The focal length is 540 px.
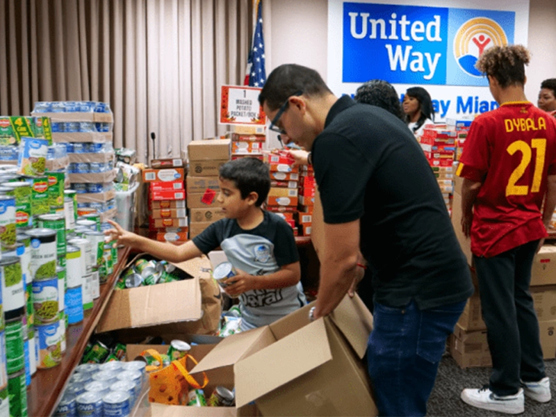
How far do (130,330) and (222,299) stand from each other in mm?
520

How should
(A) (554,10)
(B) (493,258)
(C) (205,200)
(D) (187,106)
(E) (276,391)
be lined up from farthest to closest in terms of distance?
1. (A) (554,10)
2. (D) (187,106)
3. (C) (205,200)
4. (B) (493,258)
5. (E) (276,391)

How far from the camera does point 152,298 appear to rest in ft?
7.95

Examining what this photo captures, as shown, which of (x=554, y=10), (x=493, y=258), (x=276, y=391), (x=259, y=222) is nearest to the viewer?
(x=276, y=391)

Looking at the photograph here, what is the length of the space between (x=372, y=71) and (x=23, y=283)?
5018 millimetres

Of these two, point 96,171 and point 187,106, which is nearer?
point 96,171

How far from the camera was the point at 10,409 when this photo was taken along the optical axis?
1.05m

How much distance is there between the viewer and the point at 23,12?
459cm

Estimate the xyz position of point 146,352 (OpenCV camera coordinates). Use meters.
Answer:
(-0.50, 0.55, 2.09)

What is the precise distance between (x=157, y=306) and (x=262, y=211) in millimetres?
678

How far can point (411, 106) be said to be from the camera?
4547 mm

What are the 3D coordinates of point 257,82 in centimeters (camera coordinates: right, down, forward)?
(-19, -117, 503)

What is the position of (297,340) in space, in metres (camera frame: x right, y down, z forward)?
(0.05, 0.32, 1.31)

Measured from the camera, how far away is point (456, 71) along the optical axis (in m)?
5.89

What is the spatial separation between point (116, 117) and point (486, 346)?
363 cm

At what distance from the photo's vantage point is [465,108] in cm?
594

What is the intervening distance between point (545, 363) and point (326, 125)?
8.32 ft

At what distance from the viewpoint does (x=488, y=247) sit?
2510 millimetres

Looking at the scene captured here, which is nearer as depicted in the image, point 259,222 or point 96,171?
point 259,222

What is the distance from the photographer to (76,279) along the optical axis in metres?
1.56

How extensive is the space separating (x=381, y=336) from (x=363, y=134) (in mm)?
502

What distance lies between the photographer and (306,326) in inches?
52.6

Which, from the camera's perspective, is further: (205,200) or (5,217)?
(205,200)
